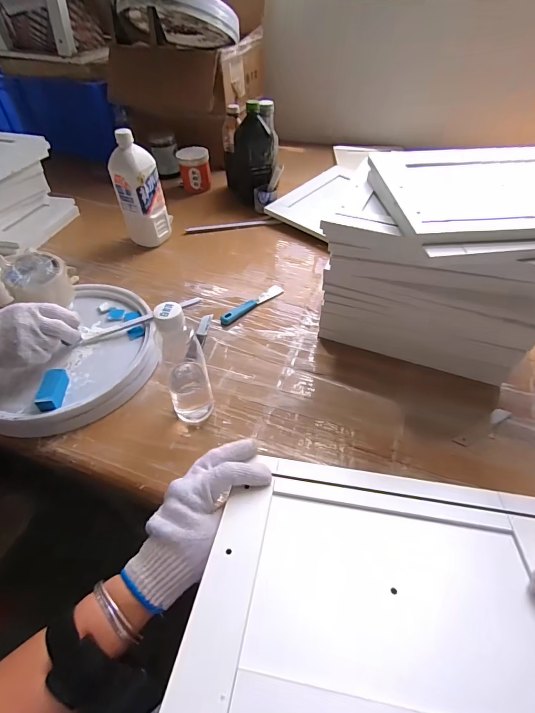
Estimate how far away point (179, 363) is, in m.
0.443
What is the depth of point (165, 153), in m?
0.998
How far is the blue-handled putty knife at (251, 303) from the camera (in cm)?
68.0
